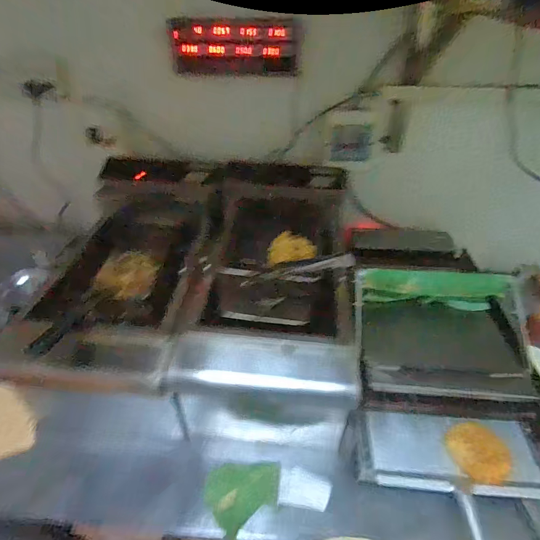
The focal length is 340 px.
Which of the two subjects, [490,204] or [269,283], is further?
[490,204]

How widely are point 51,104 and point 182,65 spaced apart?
1.282 feet

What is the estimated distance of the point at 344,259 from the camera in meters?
0.636

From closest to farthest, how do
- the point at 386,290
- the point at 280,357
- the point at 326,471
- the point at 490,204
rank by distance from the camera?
the point at 280,357 < the point at 326,471 < the point at 386,290 < the point at 490,204

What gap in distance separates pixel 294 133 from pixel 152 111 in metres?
0.376

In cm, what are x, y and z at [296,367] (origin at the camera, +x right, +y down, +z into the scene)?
(4.6, 17.3, 60.9)

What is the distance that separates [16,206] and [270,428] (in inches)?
51.74

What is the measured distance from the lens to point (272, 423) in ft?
2.495

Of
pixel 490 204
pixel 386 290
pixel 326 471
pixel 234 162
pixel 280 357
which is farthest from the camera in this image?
pixel 490 204

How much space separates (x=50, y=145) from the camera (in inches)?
39.42

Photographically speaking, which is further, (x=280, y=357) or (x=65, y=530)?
(x=65, y=530)

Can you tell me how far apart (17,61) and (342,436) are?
54.36 inches

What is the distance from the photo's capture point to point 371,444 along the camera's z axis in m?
0.657

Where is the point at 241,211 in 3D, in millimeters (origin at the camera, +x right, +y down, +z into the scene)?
(-81, -166, 969)

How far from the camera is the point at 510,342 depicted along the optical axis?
2.663ft

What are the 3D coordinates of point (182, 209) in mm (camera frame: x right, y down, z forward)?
(-240, -165, 945)

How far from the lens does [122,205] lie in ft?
3.029

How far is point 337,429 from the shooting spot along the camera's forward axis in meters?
0.703

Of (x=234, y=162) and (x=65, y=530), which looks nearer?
(x=234, y=162)

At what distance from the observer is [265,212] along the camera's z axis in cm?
98.6

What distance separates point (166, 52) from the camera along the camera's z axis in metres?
0.836

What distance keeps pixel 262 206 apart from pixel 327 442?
61.9 cm

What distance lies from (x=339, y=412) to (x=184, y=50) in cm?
88.2
